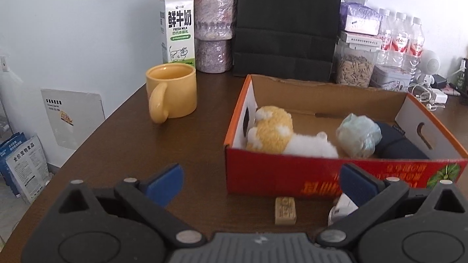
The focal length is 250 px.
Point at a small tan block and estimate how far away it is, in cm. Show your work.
Position in the image: (285, 210)
Edges: (274, 211), (296, 211)
Size in pixels = 296 − 274 = 22 px
Actual size ≈ 2.3 cm
Distance = focal length × actual size / size in pixels = 250 × 2.3 / 22 = 26.1 cm
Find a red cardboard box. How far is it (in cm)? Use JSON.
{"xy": [329, 177], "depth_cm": 25.3}
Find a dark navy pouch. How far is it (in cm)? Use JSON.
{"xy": [398, 144], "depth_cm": 33.3}
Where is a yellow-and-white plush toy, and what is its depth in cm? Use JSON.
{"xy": [280, 132], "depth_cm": 30.4}
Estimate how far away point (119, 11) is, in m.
0.68
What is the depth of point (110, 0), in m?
0.66
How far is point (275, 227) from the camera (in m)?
0.24
